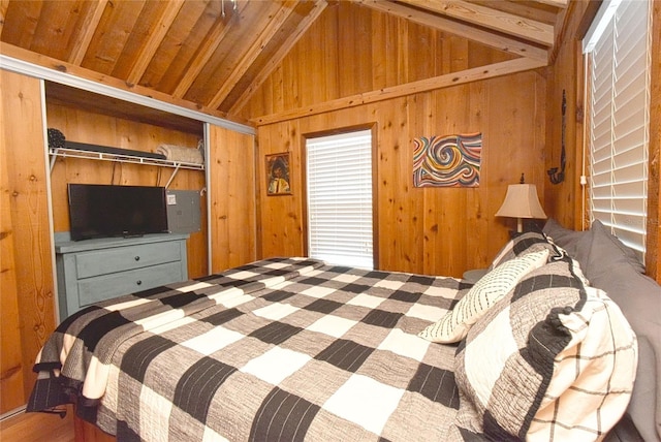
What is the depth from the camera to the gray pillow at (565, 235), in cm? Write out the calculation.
Edges: (542, 228), (579, 244)
Actual span parallel to the image plane ≈ 20.5 cm
Apparent span = √((579 - 542)² + (244 - 228)²) = 40 px
Focal length ≈ 280 px
Distance from the camera = focal length × actual span / apparent span = 280 × 20.5 / 40 = 143.5 cm
